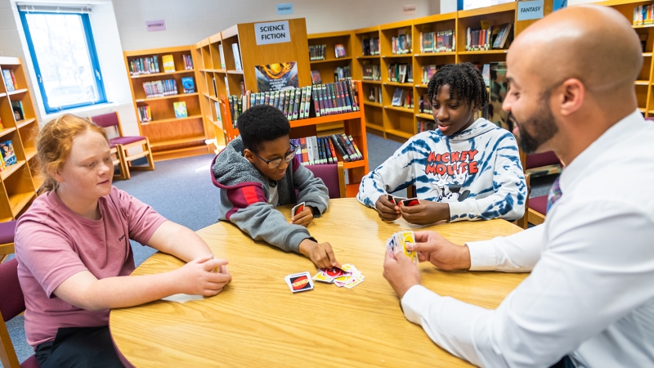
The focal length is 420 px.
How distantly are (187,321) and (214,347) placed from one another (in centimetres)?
16

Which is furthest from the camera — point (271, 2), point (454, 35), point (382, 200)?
point (271, 2)

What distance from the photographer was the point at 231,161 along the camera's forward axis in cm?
190

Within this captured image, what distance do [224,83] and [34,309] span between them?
5.17 m

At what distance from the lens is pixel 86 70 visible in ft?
23.7

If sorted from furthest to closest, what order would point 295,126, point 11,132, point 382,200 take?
point 11,132
point 295,126
point 382,200

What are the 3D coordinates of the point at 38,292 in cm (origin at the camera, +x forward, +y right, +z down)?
(140, -96, 36)

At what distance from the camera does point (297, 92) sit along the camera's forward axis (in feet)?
12.0

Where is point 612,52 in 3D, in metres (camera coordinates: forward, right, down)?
(0.77, 0.52, -0.24)

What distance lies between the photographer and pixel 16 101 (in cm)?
534

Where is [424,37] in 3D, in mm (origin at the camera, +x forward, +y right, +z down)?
(6695, 1552, -2331)

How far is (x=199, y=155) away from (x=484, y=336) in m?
7.50

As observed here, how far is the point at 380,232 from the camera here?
171cm

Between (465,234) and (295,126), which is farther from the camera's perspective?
(295,126)

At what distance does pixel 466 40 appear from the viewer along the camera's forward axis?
5.93 metres

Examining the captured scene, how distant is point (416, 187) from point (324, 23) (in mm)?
7464

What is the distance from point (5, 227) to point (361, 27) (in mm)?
7740

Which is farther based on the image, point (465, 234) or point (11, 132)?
point (11, 132)

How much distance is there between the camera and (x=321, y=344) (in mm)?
1055

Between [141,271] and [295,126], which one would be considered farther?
[295,126]

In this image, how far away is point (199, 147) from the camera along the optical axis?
834 cm

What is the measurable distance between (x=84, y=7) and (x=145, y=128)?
2215 mm

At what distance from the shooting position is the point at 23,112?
17.8ft
